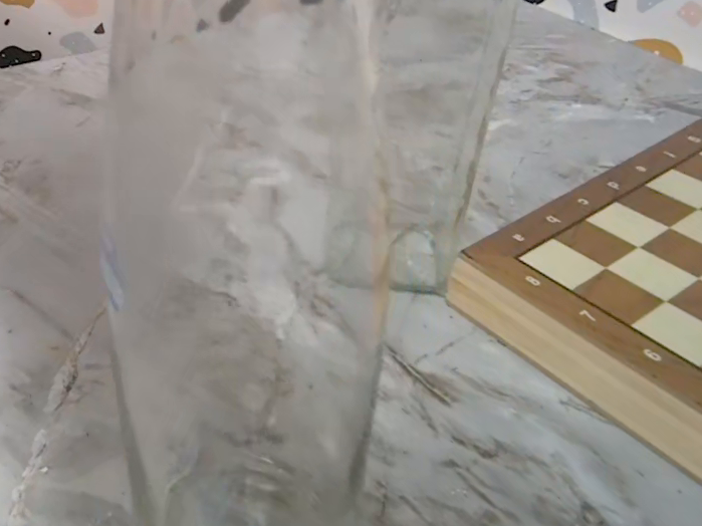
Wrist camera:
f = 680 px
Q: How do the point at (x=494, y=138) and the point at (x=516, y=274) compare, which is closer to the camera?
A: the point at (x=516, y=274)
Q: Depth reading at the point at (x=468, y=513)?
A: 11.5 inches
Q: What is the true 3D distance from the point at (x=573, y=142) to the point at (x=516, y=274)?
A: 7.7 inches
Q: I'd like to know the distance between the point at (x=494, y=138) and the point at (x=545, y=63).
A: 5.2 inches
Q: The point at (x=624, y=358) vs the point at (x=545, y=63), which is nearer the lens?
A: the point at (x=624, y=358)
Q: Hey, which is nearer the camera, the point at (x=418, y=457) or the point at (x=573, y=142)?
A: the point at (x=418, y=457)
